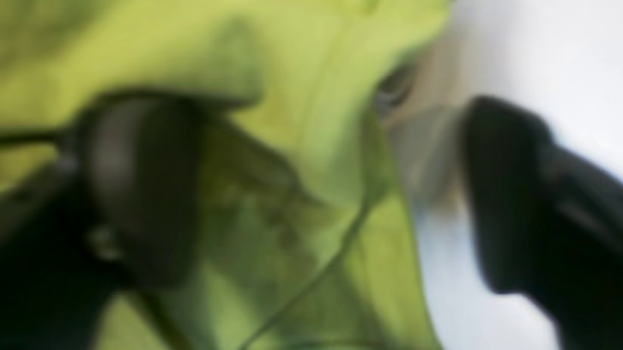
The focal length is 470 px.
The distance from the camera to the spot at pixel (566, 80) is 117 millimeters.
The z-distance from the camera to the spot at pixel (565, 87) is 118 millimeters.
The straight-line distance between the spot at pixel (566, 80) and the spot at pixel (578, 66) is 4 millimeters.
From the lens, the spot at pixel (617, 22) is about 111 millimeters away.
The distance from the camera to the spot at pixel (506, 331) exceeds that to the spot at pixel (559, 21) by 30 millimeters.
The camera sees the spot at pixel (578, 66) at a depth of 115 millimeters.
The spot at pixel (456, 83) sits 122 millimeters from the camera.
